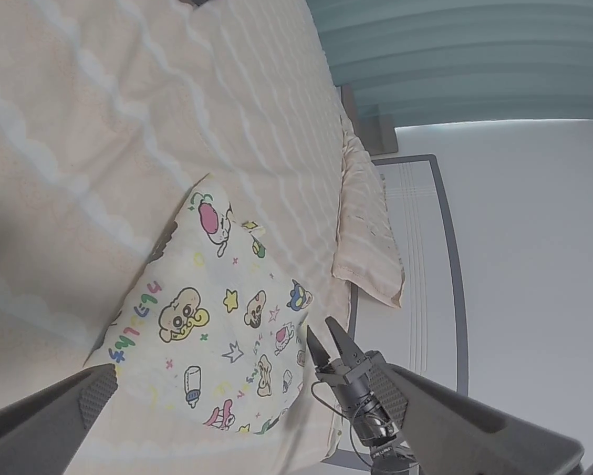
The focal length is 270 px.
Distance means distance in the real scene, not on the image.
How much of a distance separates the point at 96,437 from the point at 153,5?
37.0 centimetres

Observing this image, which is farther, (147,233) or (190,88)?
(190,88)

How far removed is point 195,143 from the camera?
247 millimetres

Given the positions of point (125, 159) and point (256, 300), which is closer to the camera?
point (125, 159)

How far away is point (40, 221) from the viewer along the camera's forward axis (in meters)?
0.112

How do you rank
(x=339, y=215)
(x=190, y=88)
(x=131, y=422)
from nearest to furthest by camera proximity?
(x=131, y=422)
(x=190, y=88)
(x=339, y=215)

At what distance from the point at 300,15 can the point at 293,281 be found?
0.865 meters

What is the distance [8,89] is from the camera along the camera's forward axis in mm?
86

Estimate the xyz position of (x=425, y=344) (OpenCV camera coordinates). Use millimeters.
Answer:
(484, 387, 941)

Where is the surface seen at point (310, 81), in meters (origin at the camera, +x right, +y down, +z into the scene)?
(0.052, -0.448, 0.728)

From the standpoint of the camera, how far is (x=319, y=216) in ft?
2.236

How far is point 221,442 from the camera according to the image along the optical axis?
26.6 centimetres

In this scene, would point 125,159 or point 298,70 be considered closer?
point 125,159

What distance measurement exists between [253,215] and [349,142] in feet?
2.886

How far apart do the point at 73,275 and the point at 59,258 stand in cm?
1.4

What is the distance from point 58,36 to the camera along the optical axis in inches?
4.28

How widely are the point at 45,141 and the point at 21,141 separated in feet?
0.051

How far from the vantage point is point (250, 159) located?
354 mm

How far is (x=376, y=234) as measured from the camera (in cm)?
102.4

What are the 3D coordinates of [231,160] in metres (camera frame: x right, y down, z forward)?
(-0.075, -0.092, 0.311)

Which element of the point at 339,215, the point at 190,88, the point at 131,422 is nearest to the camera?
the point at 131,422

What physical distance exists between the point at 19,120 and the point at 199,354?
211mm

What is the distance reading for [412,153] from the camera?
5.013ft
